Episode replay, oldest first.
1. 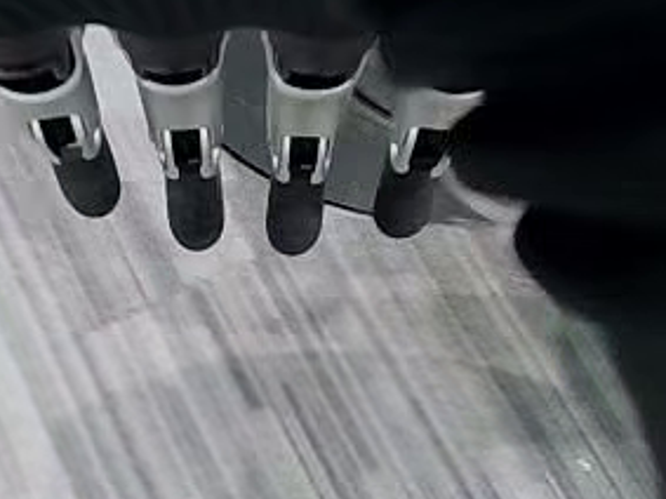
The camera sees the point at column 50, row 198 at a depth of 64.5 centimeters.
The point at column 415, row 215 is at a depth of 19.5 centimeters.
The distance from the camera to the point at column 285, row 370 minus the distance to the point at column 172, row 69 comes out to 49.5 centimeters.
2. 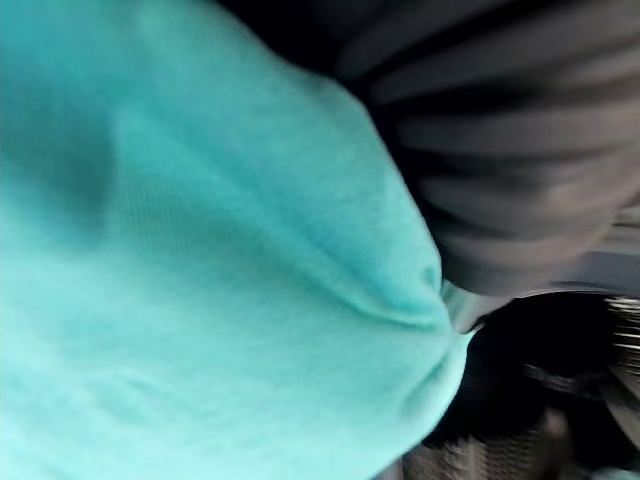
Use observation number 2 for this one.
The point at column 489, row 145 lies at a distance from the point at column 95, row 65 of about 7.4 centimeters.
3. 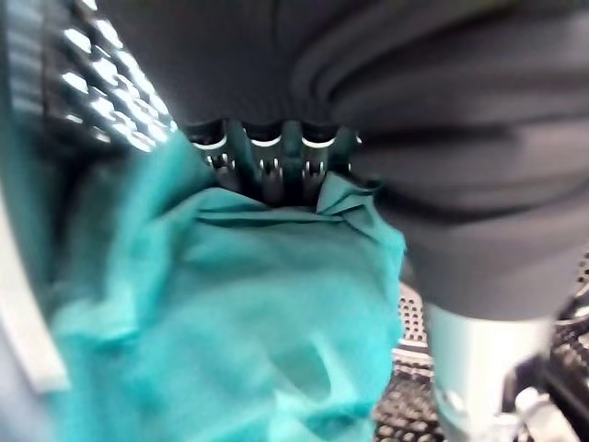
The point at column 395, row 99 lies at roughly 6.6 centimeters from the camera.
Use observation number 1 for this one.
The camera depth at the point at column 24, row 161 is 65.2 centimeters.
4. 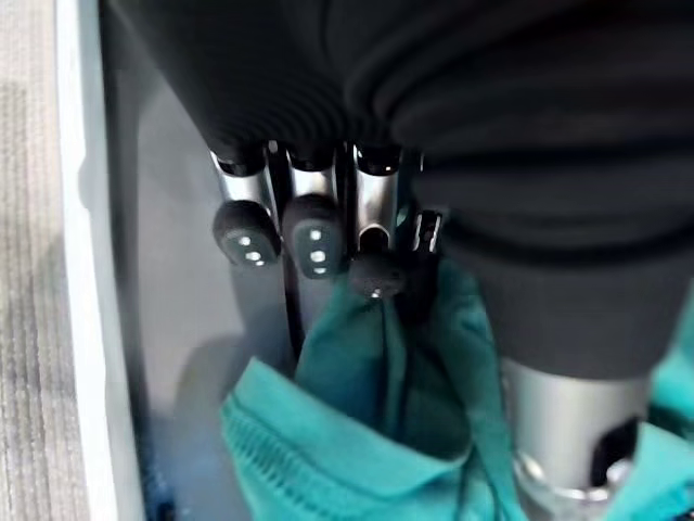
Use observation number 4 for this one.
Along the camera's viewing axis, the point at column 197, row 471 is 10.6 centimeters out.
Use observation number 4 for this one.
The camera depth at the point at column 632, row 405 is 7.4 centimeters.
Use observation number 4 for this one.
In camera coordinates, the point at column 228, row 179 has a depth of 11.2 centimeters.
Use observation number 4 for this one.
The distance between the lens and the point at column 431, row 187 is 7.0 centimeters.
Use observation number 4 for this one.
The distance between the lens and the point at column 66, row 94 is 10.4 centimeters.
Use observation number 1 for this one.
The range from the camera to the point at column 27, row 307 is 60.7 centimeters.
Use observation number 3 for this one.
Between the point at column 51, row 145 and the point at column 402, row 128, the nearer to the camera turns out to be the point at column 402, row 128.
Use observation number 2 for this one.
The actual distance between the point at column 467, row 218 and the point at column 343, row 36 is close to 5.1 centimeters.
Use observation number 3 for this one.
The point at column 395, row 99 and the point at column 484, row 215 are 3.5 centimeters apart.
